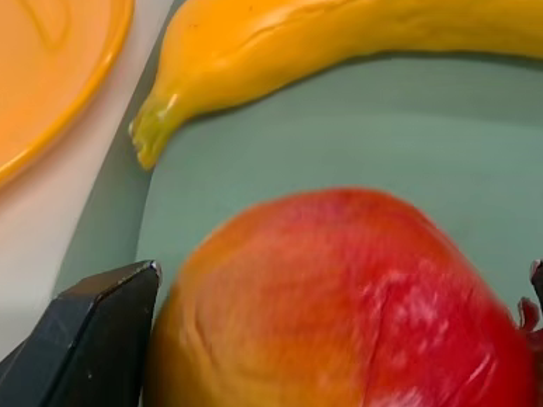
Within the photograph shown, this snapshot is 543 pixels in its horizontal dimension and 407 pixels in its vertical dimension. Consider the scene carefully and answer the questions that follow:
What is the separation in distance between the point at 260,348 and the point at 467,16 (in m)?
0.14

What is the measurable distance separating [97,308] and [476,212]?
109 millimetres

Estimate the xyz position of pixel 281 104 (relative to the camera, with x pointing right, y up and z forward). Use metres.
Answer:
(0.003, 0.031, 0.177)

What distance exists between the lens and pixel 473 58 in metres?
0.18

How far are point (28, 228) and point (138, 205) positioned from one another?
0.104ft

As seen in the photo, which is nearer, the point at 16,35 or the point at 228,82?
the point at 228,82

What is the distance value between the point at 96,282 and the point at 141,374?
0.02 metres

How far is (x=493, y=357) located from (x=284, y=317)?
0.03 metres

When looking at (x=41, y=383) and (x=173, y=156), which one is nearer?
(x=41, y=383)

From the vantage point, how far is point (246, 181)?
161 millimetres

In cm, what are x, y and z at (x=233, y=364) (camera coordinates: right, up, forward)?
(-0.5, -2.2, 7.4)

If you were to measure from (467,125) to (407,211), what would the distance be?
8.6 cm

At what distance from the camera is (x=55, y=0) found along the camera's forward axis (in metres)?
0.21

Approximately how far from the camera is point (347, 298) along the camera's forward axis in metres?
0.08

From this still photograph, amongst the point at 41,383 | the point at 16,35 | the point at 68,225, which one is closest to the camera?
the point at 41,383

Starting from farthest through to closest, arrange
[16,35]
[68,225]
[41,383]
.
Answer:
1. [16,35]
2. [68,225]
3. [41,383]

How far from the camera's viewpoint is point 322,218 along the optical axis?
8.8 cm

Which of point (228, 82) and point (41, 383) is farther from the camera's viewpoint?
point (228, 82)

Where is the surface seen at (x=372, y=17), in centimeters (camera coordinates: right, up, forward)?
(3.1, 5.7, 17.4)

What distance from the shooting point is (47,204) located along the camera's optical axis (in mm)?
165

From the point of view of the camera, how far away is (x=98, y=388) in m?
0.07

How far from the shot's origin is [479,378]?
0.07 m

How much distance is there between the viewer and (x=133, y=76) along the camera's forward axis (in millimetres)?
190
